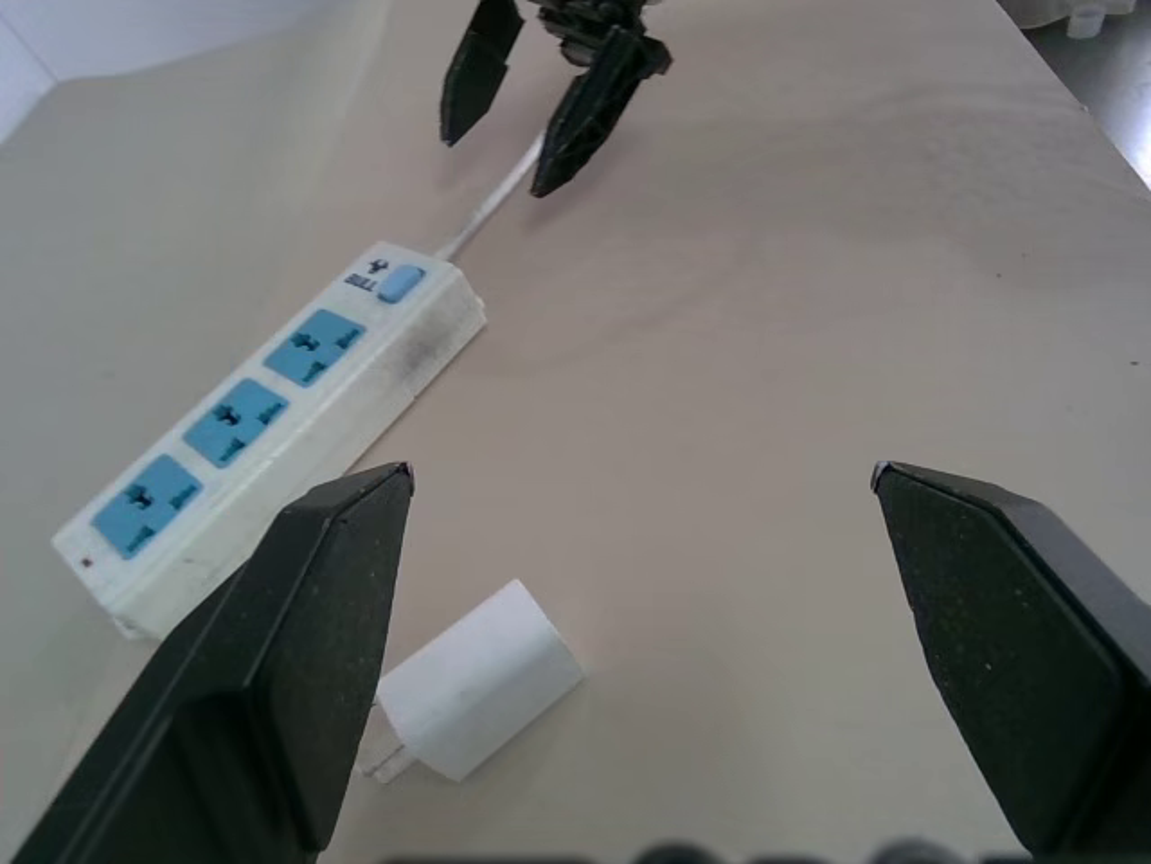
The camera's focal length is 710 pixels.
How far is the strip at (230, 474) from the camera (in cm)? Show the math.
True size ≈ 17.2 cm
Endpoints: (94, 598), (458, 268)
Size in the image = sqrt((458 - 94)^2 + (598 - 268)^2) = 491 px
Depth = focal length * true size / size in the image = 710 * 17.2 / 491 = 24.9 cm
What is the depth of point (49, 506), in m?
0.312
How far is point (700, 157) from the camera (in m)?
0.336
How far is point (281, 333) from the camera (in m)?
0.291
